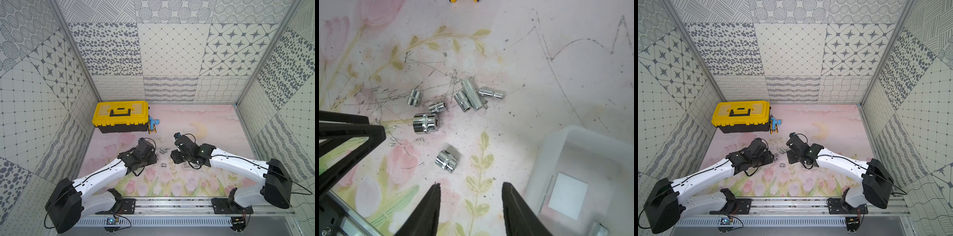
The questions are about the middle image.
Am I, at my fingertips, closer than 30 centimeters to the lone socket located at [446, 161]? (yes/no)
Yes.
